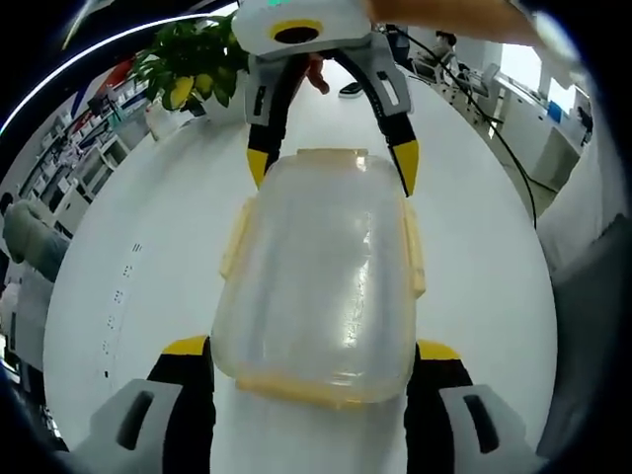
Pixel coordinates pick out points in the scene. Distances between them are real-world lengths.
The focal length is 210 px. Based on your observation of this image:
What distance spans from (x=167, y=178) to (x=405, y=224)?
1.416 feet

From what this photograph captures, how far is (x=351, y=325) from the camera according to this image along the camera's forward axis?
9.1 cm

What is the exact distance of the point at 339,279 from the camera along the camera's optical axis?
0.338ft

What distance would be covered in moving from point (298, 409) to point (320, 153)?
203 mm

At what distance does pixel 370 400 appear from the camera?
71 mm

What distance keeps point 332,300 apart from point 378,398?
53 mm

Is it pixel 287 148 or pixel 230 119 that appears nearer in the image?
pixel 287 148

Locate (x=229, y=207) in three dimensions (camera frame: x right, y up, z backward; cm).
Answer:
(-10.6, 4.8, -25.1)

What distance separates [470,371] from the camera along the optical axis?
0.381ft

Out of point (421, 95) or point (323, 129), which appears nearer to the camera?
point (323, 129)

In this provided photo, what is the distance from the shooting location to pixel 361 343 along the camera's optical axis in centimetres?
8.6

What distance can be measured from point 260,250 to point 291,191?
0.05 m

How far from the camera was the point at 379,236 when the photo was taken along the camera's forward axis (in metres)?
0.11

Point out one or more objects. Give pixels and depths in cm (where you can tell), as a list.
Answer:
- clear plastic food container [321, 276]
- yellow end latch [316, 387]: 7.6 cm
- white table [148, 247]: 24.1 cm

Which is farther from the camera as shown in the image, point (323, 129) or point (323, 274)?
point (323, 129)

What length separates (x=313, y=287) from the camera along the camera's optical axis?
10.2cm

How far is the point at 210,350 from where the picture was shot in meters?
0.09

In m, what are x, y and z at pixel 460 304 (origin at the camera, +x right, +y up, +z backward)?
(0.136, -0.055, -0.150)
